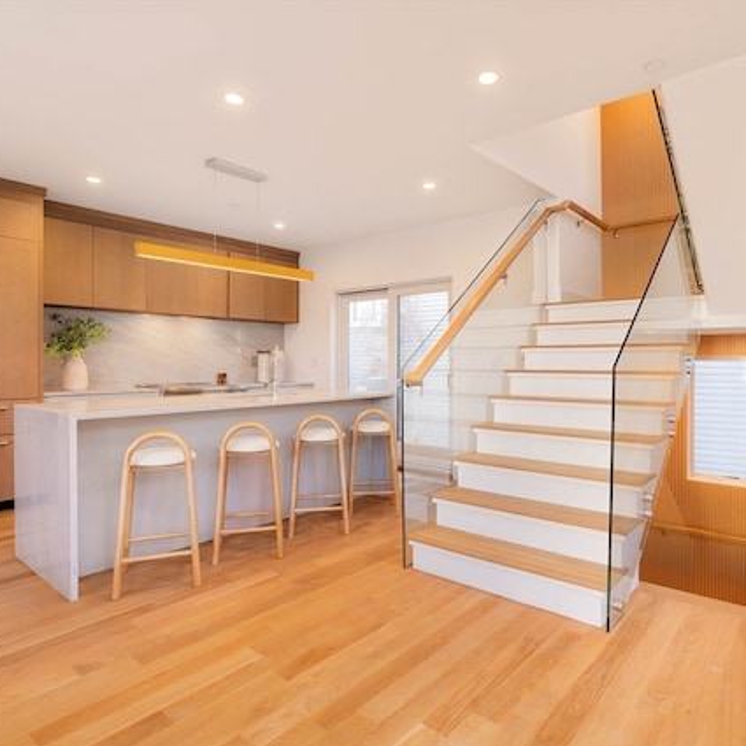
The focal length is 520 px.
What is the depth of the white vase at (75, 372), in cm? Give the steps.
Edge pixels: (75, 354), (75, 391)
Physical span ≈ 36.0 cm
Span in pixels = 391 − 354 = 37 px
Depth = focal length × physical span ÷ span in pixels = 520 × 36.0 ÷ 37 = 505.9 cm
